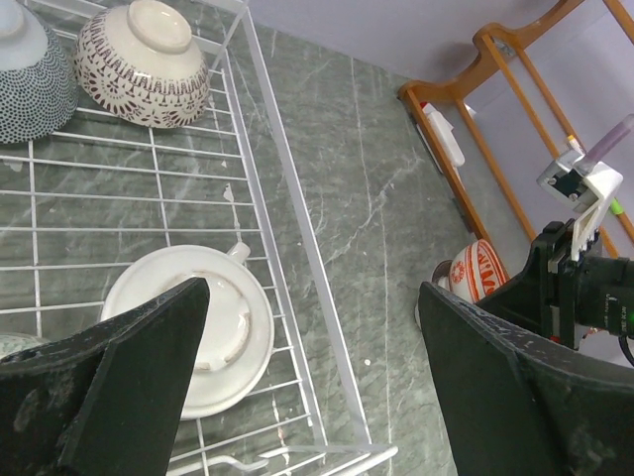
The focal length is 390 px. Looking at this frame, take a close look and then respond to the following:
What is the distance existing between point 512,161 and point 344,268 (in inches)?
19.54

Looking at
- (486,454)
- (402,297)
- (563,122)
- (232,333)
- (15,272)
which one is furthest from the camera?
(563,122)

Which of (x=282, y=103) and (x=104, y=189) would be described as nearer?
(x=104, y=189)

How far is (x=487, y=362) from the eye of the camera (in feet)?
0.29

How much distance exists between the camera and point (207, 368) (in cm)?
22.2

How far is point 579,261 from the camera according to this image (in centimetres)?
28.7

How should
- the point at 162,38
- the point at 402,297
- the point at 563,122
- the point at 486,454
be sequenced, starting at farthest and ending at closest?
the point at 563,122, the point at 402,297, the point at 162,38, the point at 486,454

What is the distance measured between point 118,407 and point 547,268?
31.2 cm

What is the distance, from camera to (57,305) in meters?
0.28

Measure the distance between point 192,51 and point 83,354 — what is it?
0.31m

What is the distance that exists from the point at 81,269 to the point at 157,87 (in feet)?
0.50

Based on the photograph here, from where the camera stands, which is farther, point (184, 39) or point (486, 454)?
point (184, 39)

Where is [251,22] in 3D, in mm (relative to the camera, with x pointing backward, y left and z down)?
(-363, 61, -205)

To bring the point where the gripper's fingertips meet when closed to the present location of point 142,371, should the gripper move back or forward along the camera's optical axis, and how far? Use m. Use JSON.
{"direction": "back", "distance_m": 0.054}

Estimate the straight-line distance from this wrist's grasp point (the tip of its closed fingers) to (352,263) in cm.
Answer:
31.2

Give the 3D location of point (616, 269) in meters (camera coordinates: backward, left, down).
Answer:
(-0.281, -0.220, 0.021)

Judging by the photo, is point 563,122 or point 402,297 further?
point 563,122

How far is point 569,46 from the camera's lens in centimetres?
70.6

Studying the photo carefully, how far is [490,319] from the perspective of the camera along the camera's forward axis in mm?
103

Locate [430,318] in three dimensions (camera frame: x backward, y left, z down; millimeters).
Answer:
(-134, -39, 27)

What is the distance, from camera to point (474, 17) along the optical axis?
0.64 metres

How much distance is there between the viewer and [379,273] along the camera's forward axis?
0.48 meters

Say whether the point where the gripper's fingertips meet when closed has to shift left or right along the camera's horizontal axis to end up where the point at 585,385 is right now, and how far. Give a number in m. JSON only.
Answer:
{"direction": "right", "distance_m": 0.039}

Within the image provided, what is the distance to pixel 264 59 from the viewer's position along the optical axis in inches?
20.71

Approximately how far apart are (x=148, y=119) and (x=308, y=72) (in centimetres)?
31.7

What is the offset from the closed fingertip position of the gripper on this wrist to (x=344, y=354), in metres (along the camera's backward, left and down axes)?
(-0.117, -0.018, 0.059)

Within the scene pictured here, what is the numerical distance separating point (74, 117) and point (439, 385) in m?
0.37
